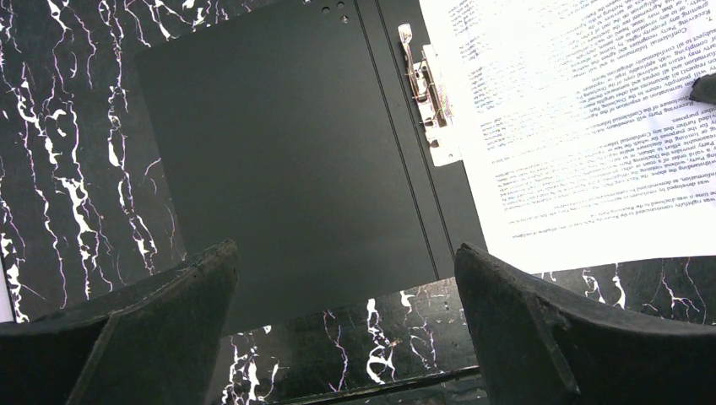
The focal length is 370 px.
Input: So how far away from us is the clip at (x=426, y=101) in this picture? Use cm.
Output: Its depth is about 34.2 centimeters.
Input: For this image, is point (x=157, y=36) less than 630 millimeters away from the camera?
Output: yep
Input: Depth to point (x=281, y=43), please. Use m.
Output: Roughly 0.358 meters from the viewpoint.
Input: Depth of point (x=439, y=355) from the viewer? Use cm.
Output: Looks like 34.5 centimeters.
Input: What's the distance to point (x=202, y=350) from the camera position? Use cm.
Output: Somewhere near 11.4 centimeters.
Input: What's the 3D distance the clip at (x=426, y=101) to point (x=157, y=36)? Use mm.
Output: Approximately 283 millimeters.
